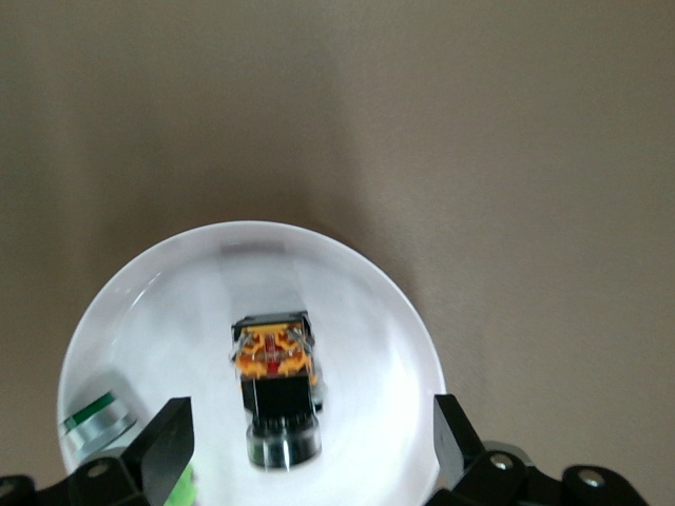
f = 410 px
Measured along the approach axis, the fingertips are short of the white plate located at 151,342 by 4.1 cm.
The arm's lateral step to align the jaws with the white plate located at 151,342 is 8.3 cm left.
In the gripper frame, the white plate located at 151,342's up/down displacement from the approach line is 1.2 cm up.
